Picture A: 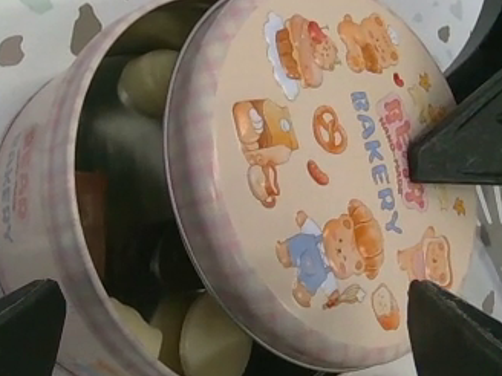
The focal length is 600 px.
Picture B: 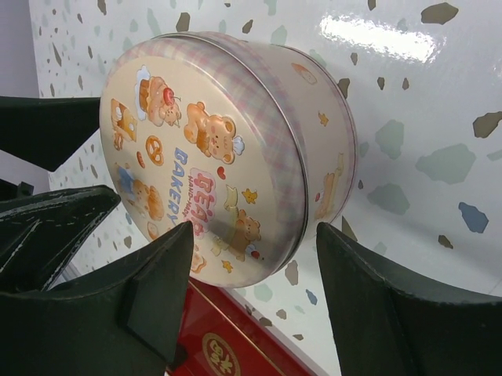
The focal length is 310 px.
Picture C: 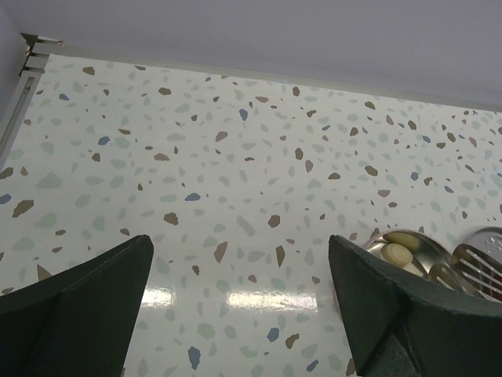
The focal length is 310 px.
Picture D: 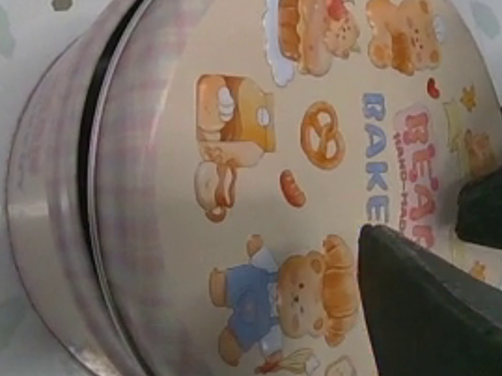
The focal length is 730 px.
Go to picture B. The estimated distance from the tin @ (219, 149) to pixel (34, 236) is 10.5 cm.
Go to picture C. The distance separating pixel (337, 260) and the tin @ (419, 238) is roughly 28.7 cm.
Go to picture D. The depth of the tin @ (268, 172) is 16.3 cm.
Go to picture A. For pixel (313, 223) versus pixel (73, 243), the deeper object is pixel (313, 223).
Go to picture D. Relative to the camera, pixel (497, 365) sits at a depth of 9.0 cm.
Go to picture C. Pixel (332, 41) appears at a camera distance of 46.3 cm.
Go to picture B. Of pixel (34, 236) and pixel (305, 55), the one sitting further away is pixel (305, 55).
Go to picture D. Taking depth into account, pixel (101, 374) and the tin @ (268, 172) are 8.7 cm apart.
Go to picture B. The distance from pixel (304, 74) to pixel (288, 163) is 5.9 cm.
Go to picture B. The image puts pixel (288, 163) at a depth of 12.2 cm.
